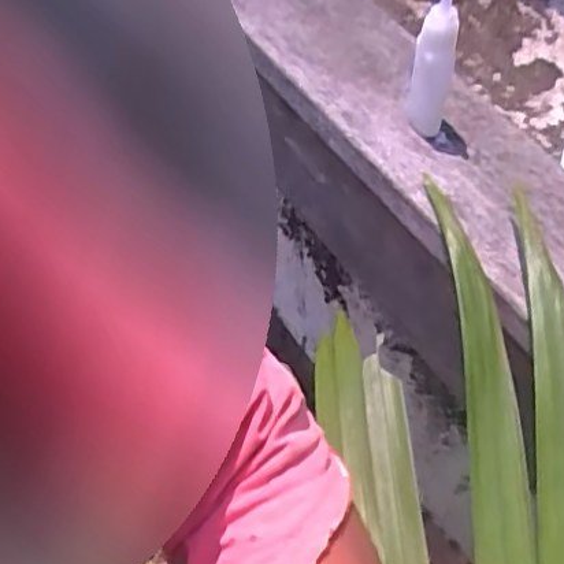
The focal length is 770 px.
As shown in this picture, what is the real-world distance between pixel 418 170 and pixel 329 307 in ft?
0.747

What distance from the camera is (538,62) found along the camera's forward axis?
52.6 cm

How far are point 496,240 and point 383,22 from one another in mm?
185

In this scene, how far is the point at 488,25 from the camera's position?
0.547 meters

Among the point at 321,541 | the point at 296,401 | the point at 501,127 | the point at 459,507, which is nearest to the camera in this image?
the point at 321,541

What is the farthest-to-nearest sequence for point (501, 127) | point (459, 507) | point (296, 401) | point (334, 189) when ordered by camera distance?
point (459, 507) > point (334, 189) > point (501, 127) > point (296, 401)

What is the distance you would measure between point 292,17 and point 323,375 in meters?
0.216

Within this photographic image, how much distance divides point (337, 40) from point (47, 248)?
0.750 feet

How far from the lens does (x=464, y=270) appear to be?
0.340m

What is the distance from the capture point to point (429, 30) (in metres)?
0.368

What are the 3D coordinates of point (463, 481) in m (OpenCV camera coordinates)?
(0.124, 0.136, 0.524)

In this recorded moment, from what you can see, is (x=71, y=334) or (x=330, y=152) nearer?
(x=71, y=334)

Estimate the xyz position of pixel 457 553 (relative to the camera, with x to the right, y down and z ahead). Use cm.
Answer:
(13.2, 20.3, 57.2)

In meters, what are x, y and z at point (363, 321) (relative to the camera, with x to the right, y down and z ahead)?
(0.057, 0.028, 0.546)

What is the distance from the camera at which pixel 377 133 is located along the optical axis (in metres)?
0.409

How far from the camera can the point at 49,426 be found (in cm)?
37.1

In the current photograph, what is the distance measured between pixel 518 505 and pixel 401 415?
0.085 m

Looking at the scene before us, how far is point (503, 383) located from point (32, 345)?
8.38 inches

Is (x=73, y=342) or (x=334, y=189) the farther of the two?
(x=334, y=189)

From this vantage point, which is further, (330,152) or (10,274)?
(330,152)

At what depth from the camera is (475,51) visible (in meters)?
0.557

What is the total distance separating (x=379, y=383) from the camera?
1.310ft

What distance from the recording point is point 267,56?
0.453m
